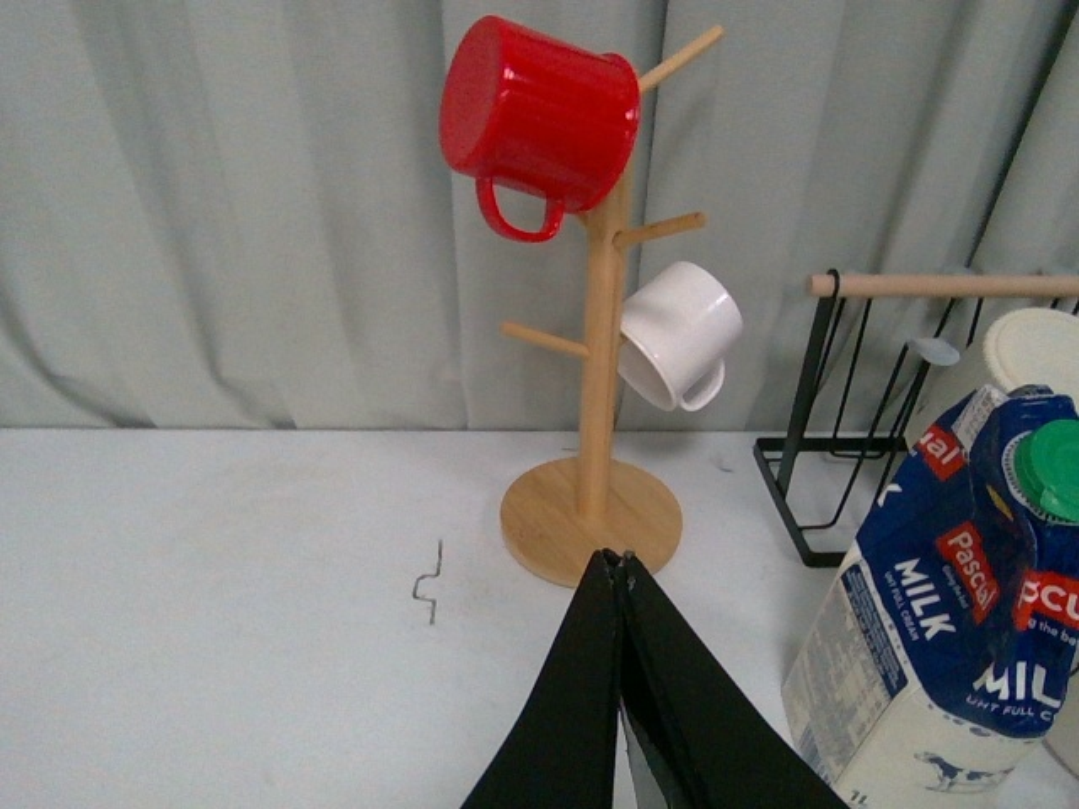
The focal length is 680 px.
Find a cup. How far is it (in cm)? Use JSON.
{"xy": [542, 113], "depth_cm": 27.7}
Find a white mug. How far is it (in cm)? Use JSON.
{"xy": [683, 319], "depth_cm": 39.2}
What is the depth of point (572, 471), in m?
0.503
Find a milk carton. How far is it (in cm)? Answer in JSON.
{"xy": [928, 681], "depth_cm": 24.2}
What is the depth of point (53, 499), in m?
0.495
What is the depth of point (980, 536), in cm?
25.3
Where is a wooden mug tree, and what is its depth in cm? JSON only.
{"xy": [570, 506], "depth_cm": 47.1}
